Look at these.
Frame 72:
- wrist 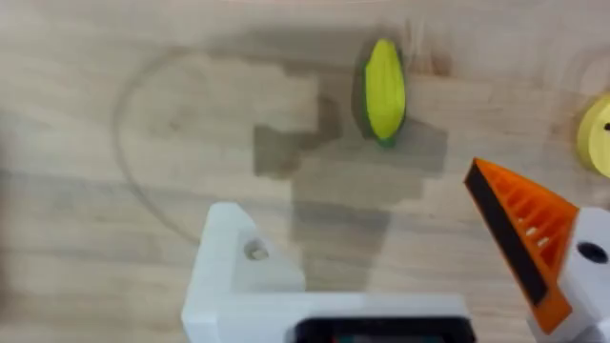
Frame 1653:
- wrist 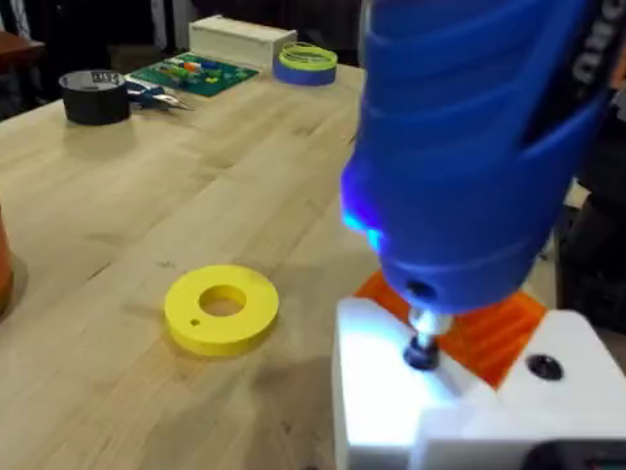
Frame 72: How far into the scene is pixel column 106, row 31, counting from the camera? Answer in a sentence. Looking through the camera, pixel column 106, row 31 is about 31.7 centimeters away.
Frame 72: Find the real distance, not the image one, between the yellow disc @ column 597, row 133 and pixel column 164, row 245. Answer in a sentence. The distance separating the yellow disc @ column 597, row 133 and pixel column 164, row 245 is roughly 42.9 centimeters.
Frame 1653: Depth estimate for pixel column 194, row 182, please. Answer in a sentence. The camera is separated from pixel column 194, row 182 by 55.1 centimeters.
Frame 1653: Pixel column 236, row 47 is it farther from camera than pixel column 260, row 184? Yes
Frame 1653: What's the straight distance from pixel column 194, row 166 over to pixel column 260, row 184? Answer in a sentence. Measured point to point, pixel column 194, row 166 and pixel column 260, row 184 are 8.8 centimeters apart.
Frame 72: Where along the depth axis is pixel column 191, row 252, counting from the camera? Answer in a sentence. The camera is separated from pixel column 191, row 252 by 34.7 centimeters.
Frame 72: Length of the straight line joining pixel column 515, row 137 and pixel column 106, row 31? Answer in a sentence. The 3D distance between pixel column 515, row 137 and pixel column 106, row 31 comes to 40.0 centimeters.
